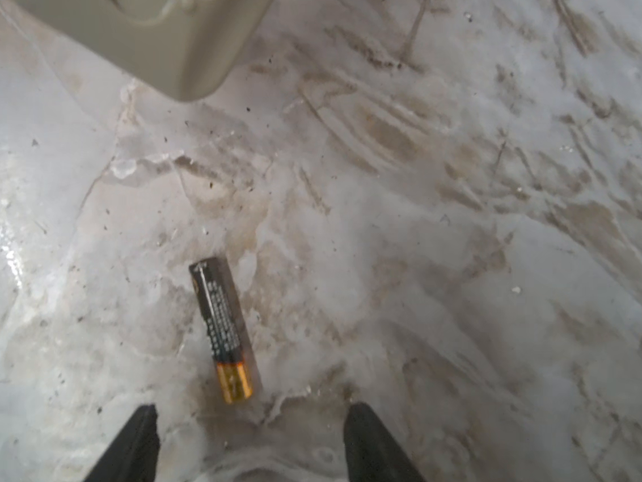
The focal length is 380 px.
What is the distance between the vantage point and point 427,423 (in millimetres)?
150

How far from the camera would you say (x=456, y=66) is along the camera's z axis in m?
0.160

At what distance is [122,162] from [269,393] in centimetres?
9.0

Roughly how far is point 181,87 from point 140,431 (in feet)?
0.229

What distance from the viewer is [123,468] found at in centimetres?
7.0

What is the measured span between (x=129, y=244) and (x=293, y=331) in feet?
0.206

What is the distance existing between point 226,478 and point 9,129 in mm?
130

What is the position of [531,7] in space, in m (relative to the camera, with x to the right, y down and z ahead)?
(0.086, -0.093, 0.172)

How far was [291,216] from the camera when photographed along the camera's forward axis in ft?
0.452

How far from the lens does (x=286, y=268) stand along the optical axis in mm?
137

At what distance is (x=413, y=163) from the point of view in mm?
153

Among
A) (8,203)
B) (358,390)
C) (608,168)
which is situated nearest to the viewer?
(8,203)

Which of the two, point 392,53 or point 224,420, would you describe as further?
point 392,53

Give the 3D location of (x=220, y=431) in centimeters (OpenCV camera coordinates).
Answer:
(-3.4, 5.9, 12.8)

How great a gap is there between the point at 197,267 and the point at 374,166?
0.074 meters

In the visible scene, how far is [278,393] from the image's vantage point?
134mm

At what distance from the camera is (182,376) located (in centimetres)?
12.5

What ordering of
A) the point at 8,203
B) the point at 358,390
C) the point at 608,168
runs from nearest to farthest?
the point at 8,203
the point at 358,390
the point at 608,168

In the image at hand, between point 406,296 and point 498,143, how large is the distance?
0.069 m

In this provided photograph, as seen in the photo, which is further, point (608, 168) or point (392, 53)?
point (608, 168)

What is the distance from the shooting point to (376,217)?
5.81 inches

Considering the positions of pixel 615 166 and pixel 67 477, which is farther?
pixel 615 166

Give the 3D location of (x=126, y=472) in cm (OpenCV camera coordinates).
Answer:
(-3.7, 4.0, 7.0)
